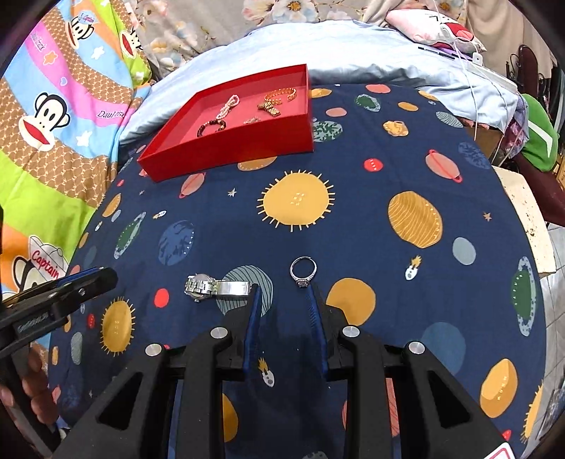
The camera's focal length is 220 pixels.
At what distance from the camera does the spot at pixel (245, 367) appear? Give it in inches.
It's roughly 2.6 inches from the lens.
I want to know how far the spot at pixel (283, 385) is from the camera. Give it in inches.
4.8 inches.
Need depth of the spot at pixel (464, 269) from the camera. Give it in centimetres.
It's about 12.7 centimetres away.
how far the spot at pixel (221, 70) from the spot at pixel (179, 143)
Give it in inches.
approx 14.0 inches
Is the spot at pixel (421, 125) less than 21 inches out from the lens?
yes
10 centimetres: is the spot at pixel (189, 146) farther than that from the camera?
yes
